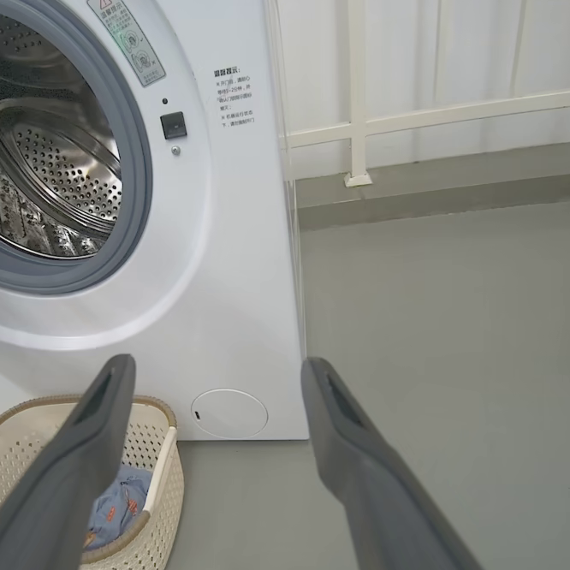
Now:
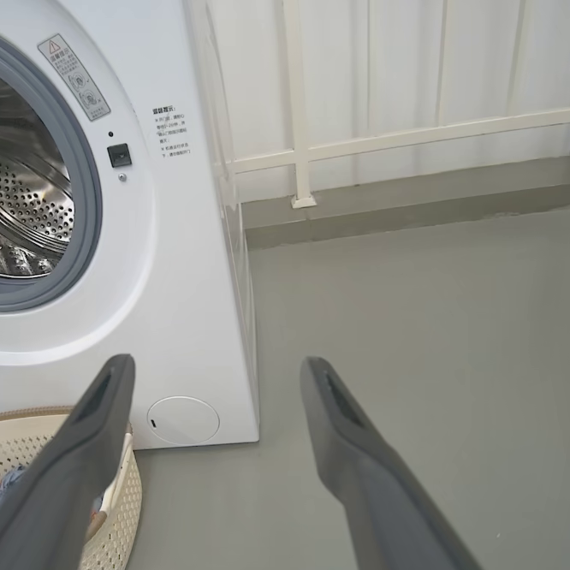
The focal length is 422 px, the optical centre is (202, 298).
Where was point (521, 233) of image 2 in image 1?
out of view
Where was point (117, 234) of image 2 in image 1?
[168, 213]
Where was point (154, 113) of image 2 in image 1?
[215, 75]
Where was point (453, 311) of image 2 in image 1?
[527, 304]
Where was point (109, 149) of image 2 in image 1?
[163, 118]
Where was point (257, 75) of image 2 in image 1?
[312, 43]
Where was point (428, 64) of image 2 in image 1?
[504, 28]
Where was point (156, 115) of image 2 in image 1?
[217, 77]
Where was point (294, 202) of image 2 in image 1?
[348, 180]
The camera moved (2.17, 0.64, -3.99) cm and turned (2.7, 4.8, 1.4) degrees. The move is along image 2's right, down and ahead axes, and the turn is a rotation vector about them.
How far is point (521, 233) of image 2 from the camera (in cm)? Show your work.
Match in image 1: out of view, so can't triangulate
Depth by eye ~ 100.5 cm
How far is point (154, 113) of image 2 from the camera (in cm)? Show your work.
Match in image 1: (215, 75)
Lens distortion: small
Without the rotation = (215, 75) rotated by (-2.7, -4.8, -1.4) degrees = (175, 100)
Parallax in x = 175 - 154 = 21 px
Pixels from centre = 175 - 202 = -27 px
Depth = (focal length * move right - pixels from centre * move ahead) / parallax = (422 * 2.17 - (-27) * (-3.99)) / 21 = (915.74 - 107.73) / 21 = 808.01 / 21 = 38.5 cm
